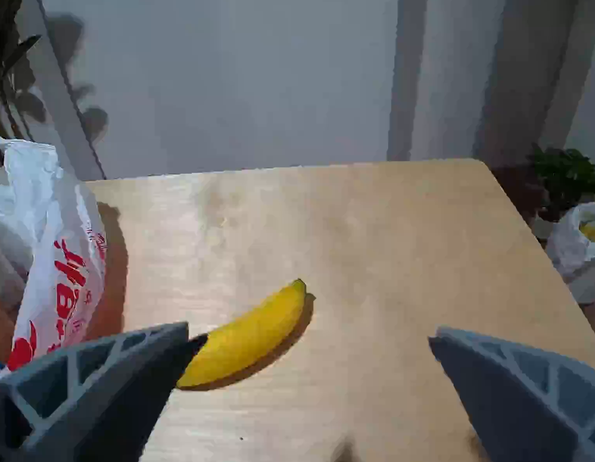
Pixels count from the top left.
[INFO] the banana at [250, 339] distance from viewpoint: 27.2 cm
[INFO] the point at [578, 231] depth value: 105.0 cm
[INFO] farther object (the point at [509, 170] | the point at [366, 328]): the point at [509, 170]
